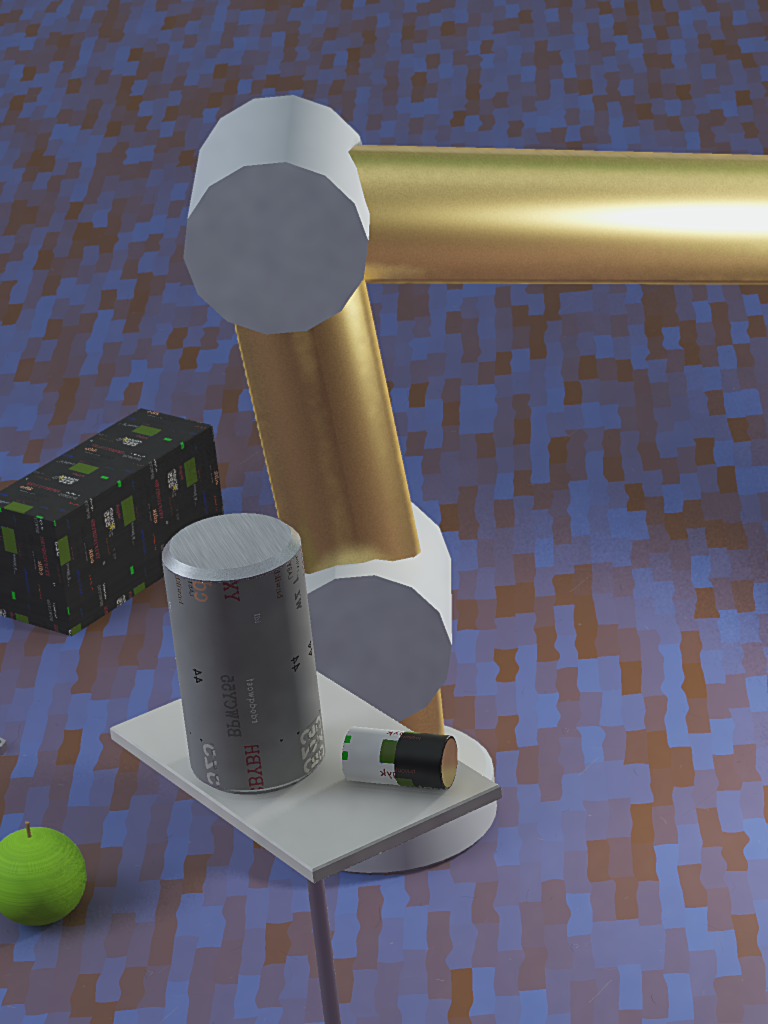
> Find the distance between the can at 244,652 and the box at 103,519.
The estimated distance from the box at 103,519 to the can at 244,652 is 2.7 feet.
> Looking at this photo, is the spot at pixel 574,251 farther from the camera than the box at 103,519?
No.
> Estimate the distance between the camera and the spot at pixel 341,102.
The image puts the spot at pixel 341,102 at a depth of 10.9 feet.
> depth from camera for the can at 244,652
From where the picture was taken, the can at 244,652 is about 5.1 feet away.
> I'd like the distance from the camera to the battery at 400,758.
The estimated depth of the battery at 400,758 from the camera is 5.2 feet.
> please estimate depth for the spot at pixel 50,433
The spot at pixel 50,433 sits 8.8 feet from the camera.
